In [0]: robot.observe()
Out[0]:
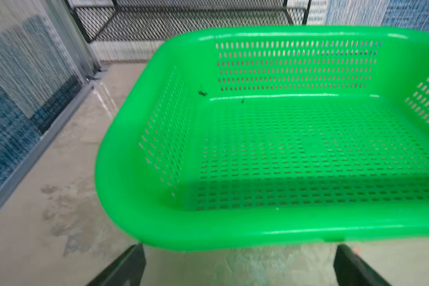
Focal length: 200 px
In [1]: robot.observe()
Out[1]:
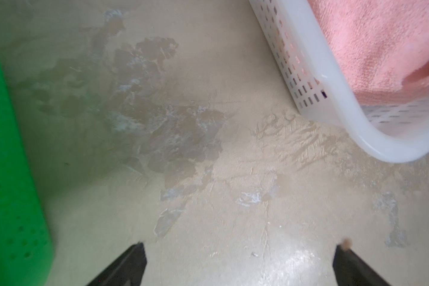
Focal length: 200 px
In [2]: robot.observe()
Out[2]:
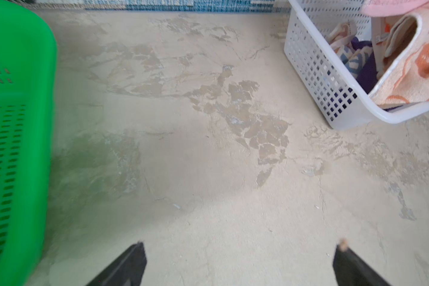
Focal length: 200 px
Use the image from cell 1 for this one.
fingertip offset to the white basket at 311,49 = Right by 4.2 centimetres, up by 7.1 centimetres and forward by 5.5 centimetres.
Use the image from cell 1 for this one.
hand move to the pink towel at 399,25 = Right by 12.2 centimetres, up by 8.0 centimetres and forward by 10.1 centimetres.
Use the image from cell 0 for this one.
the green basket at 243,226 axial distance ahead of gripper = 0.6 centimetres.
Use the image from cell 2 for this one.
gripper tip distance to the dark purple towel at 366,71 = 33.7 centimetres.
